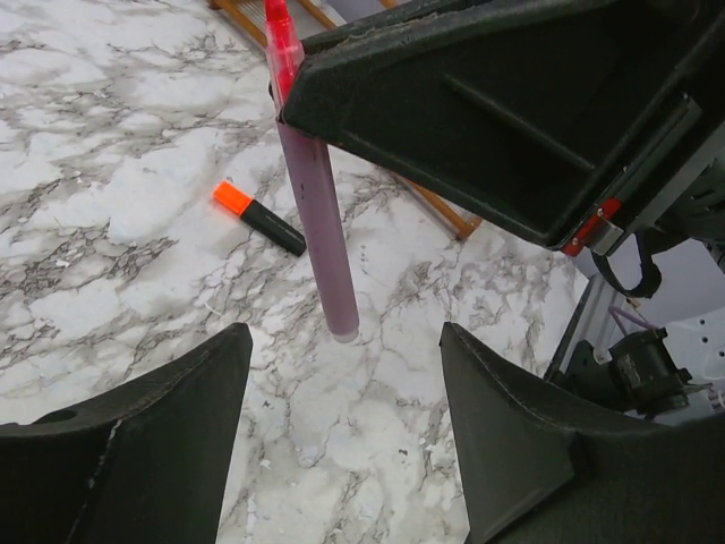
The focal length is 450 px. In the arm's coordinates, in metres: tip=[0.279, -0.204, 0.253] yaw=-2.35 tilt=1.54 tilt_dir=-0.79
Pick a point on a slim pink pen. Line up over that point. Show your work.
Slim pink pen: at (320, 204)
Where the gripper would land: (346, 333)
Offset right in the picture ≈ -0.028 m
Offset up in the picture ≈ 0.009 m
Picture right, in the arm's axes = (cos(yaw), sin(yaw)) = (cos(-2.35), sin(-2.35)) = (-0.703, -0.711)
Picture up, in the arm's axes = (-sin(yaw), cos(yaw)) = (0.711, -0.703)
Move = offset right × picture right + offset up × picture up = -0.028 × (-0.703, -0.711) + 0.009 × (0.711, -0.703) = (0.026, 0.014) m
New position = tip + move = (0.279, -0.204) + (0.026, 0.014) = (0.305, -0.190) m
Distance to move = √(0.026² + 0.014²) = 0.030 m
Lined up to begin with (within 0.02 m)? 0.030 ≥ 0.02, so no
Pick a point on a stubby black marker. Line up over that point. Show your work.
Stubby black marker: at (262, 219)
Where the gripper would land: (346, 333)
Offset right in the picture ≈ 0.002 m
Offset up in the picture ≈ 0.248 m
Picture right, in the arm's axes = (cos(yaw), sin(yaw)) = (cos(-2.35), sin(-2.35)) = (-0.703, -0.711)
Picture up, in the arm's axes = (-sin(yaw), cos(yaw)) = (0.711, -0.703)
Move = offset right × picture right + offset up × picture up = 0.002 × (-0.703, -0.711) + 0.248 × (0.711, -0.703) = (0.175, -0.176) m
New position = tip + move = (0.279, -0.204) + (0.175, -0.176) = (0.454, -0.380) m
Distance to move = √(0.175² + (-0.176)²) = 0.248 m
Lined up to begin with (within 0.02 m)? 0.248 ≥ 0.02, so no
